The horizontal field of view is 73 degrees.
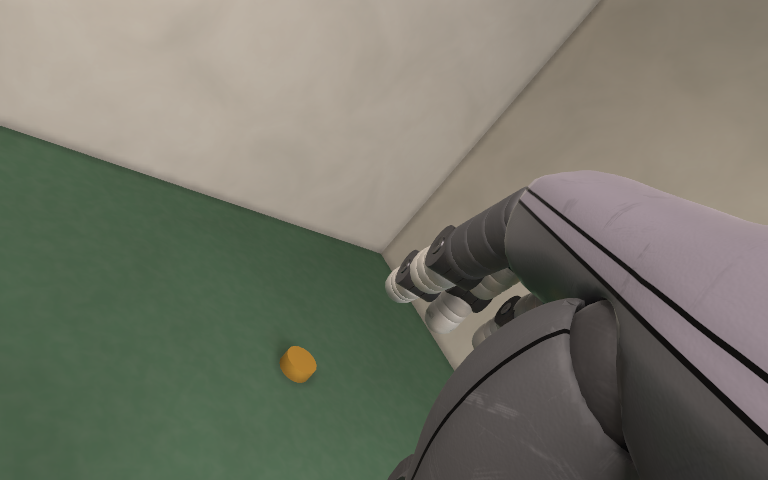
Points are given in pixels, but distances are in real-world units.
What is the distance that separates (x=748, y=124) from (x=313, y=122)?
174.3 centimetres

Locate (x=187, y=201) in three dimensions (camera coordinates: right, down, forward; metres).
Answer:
(-0.824, -0.161, 2.185)

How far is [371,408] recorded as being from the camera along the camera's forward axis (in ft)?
6.336

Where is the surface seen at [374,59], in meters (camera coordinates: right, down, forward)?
(-0.041, -0.775, 2.239)

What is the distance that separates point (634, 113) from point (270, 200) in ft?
5.608

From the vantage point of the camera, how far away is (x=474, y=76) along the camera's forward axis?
100.12 inches

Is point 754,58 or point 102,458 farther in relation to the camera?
point 754,58

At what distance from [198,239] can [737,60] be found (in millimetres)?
2251

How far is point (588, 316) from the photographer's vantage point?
7.6cm

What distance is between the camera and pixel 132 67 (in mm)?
1838

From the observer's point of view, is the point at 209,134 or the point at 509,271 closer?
the point at 509,271

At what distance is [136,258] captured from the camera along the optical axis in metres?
1.719

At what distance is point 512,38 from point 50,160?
2.017 meters

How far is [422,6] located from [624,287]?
2.318m

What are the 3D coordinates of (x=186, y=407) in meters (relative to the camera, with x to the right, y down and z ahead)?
(-0.532, 0.451, 1.404)

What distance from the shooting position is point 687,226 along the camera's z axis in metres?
0.073

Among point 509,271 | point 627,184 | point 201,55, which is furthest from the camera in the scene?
point 201,55

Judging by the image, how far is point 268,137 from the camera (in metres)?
2.269

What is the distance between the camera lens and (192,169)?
2.212m

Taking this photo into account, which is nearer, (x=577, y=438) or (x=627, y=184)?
(x=577, y=438)

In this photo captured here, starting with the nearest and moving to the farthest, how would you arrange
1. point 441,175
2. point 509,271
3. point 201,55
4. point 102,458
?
point 509,271 < point 102,458 < point 201,55 < point 441,175

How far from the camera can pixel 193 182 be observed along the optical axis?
2.257 metres

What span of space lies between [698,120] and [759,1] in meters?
0.515
